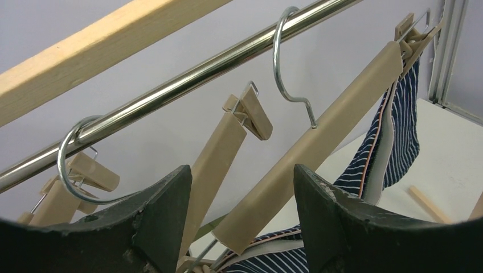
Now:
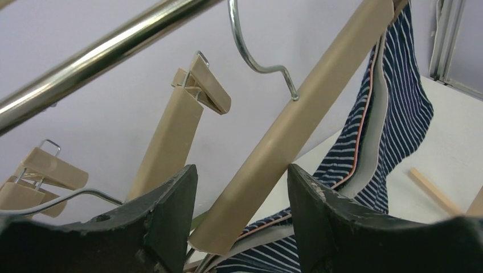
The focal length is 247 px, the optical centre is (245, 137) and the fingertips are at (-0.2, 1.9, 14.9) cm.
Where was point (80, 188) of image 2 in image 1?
[115, 190]
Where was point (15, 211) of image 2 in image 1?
[62, 206]
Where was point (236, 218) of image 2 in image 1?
[253, 221]
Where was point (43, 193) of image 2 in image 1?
[84, 192]
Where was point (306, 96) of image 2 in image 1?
[324, 125]
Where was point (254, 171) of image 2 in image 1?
[274, 181]
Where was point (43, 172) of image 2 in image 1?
[84, 173]
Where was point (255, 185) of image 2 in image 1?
[274, 195]
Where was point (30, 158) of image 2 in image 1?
[75, 161]
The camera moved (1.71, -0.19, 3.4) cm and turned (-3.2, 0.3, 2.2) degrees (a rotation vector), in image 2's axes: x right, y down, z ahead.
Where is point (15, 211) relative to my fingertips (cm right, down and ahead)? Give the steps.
In image 1: (62, 206)
Lens distortion: small
Corrected for the turn = (62, 206) rotated by (3.2, -0.3, -2.2) degrees = (65, 198)
Shift in x = 65 - 15 = 50 px
Pixels from centre = 65 - 245 = -180 px
Depth = (focal length * move right - pixels from centre * move ahead) / shift = (247 * 1.71 - (-180) * 3.4) / 50 = (422.37 - (-612)) / 50 = 1034.37 / 50 = 20.7 cm
Right of the camera ~ -19.5 cm
Down from the camera ~ 6.3 cm
Offset = (right, down, depth) - fingertips = (-19.5, 6.3, 20.7) - (-0.2, 1.9, 14.9) = (-19.3, 4.4, 5.8) cm
Would the fingertips close on that exact spot? no
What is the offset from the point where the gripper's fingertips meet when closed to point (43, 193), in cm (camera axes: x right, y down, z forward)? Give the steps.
In image 1: (84, 192)
Lens distortion: small
Corrected for the turn = (84, 192) rotated by (3.2, -0.3, -2.2) degrees = (86, 184)
Shift in x = 86 - 43 = 43 px
Pixels from centre = 86 - 245 = -159 px
Depth = (focal length * move right - pixels from centre * move ahead) / shift = (247 * 1.71 - (-159) * 3.4) / 43 = (422.37 - (-540.6)) / 43 = 962.97 / 43 = 22.4 cm
Right of the camera ~ -18.6 cm
Down from the camera ~ 5.2 cm
Offset = (right, down, depth) - fingertips = (-18.6, 5.2, 22.4) - (-0.2, 1.9, 14.9) = (-18.4, 3.3, 7.5) cm
Would the fingertips close on that exact spot? no
